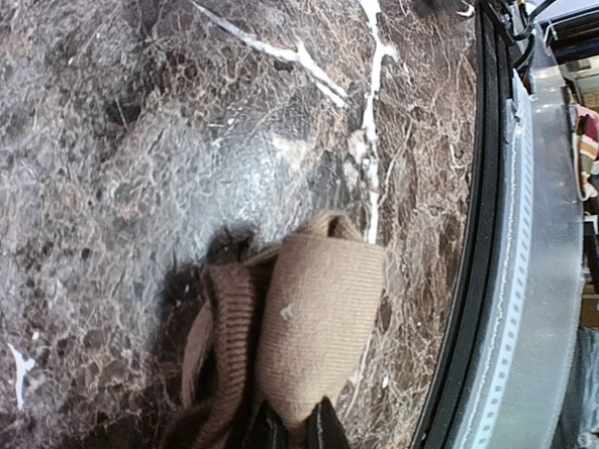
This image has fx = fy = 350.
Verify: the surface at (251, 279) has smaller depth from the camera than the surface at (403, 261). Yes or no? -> Yes.
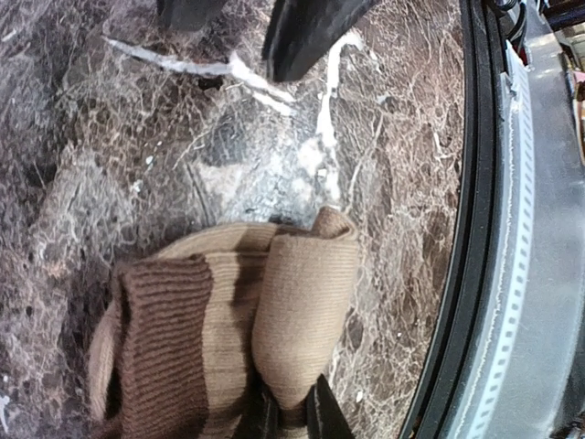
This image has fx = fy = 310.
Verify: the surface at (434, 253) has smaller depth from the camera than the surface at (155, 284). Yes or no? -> No.
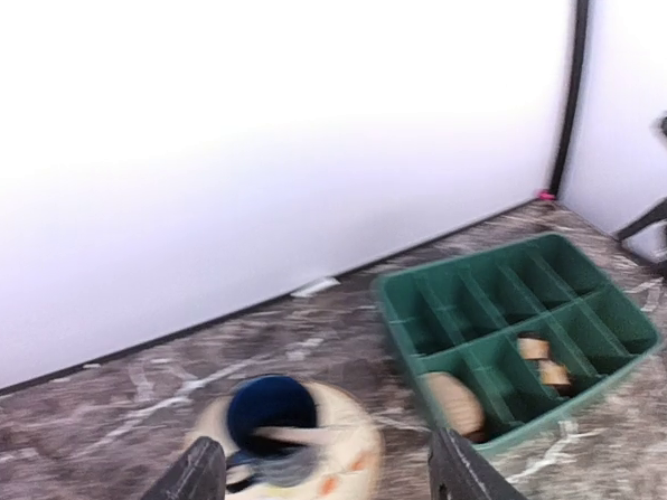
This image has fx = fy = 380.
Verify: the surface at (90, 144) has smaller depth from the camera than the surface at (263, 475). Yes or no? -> No.
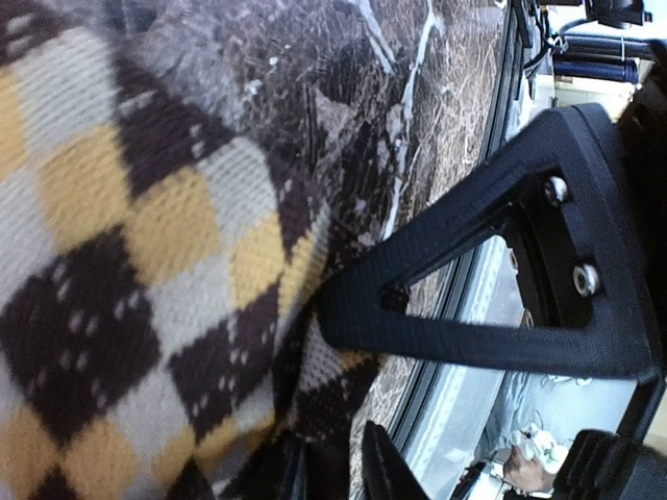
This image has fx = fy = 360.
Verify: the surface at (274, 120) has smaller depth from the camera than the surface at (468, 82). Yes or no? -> Yes.
